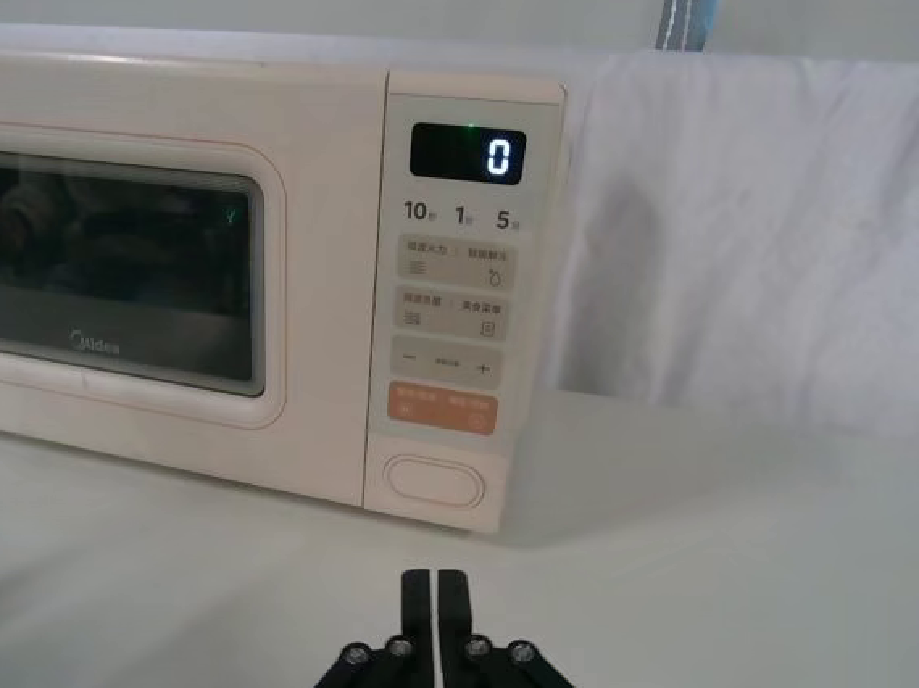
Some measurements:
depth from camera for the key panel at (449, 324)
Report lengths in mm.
around 321 mm

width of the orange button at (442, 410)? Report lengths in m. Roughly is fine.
around 0.02 m

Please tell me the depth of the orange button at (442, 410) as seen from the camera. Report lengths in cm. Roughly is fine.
around 34 cm

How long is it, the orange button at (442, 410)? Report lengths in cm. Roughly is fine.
around 6 cm

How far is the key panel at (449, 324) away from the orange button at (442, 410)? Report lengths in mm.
around 48 mm

